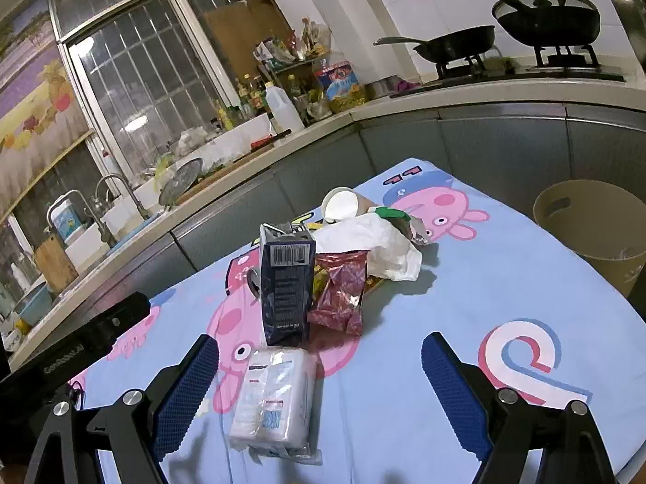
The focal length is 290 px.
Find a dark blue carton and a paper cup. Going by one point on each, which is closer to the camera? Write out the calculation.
Dark blue carton: pixel (285, 293), depth ≈ 25.2 cm
Paper cup: pixel (339, 203), depth ≈ 34.7 cm
Compare the depths: 25.2 < 34.7
Answer: dark blue carton
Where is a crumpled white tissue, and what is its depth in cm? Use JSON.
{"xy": [377, 248], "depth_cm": 27.8}
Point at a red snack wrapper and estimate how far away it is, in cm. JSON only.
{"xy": [339, 293], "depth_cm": 27.4}
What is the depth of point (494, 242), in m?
0.28
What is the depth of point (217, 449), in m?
0.23
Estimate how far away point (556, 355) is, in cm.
15.8
